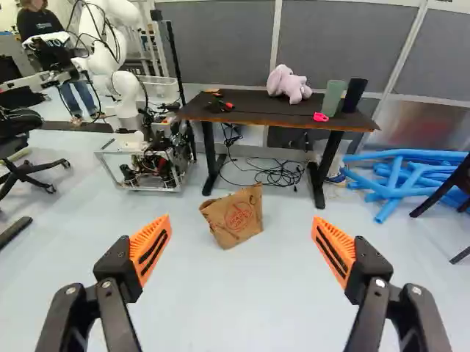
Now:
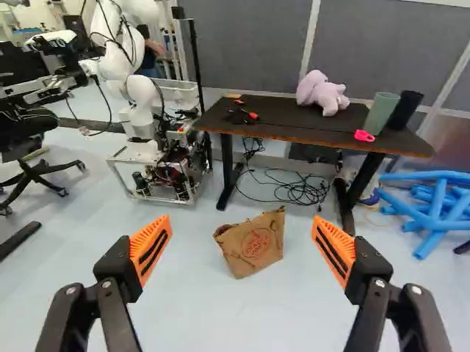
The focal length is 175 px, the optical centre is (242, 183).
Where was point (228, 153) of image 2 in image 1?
[209, 142]
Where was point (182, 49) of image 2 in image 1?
[161, 48]
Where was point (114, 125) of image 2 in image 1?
[96, 125]
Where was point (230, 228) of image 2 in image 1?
[214, 202]
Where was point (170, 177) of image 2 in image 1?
[156, 166]
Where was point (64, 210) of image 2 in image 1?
[54, 205]
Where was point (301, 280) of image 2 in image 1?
[279, 246]
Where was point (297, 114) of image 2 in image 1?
[268, 103]
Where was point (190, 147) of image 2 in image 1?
[174, 138]
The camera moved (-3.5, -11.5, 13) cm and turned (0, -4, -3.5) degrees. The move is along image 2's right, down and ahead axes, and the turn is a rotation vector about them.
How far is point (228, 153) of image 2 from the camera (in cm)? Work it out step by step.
Match in image 1: (209, 142)
Lens distortion: small
Corrected for the turn = (209, 142) rotated by (0, 4, 3.5) degrees = (224, 141)
Disparity in y = 141 - 153 = -12 px
Pixels from centre = 141 - 183 = -42 px
Depth = (focal length · move down - pixels from centre · move ahead) / disparity = (175 · (-11.5) - (-42) · 13) / (-12) = (-2012.5 - (-546)) / (-12) = -1466.5 / (-12) = 122.2 cm
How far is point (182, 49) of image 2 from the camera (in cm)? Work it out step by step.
Match in image 1: (161, 48)
Lens distortion: small
Corrected for the turn = (161, 48) rotated by (0, 4, 3.5) degrees = (183, 48)
Disparity in x = 183 - 182 = 1 px, too small to triangulate
Depth by eye ≈ 117.3 cm
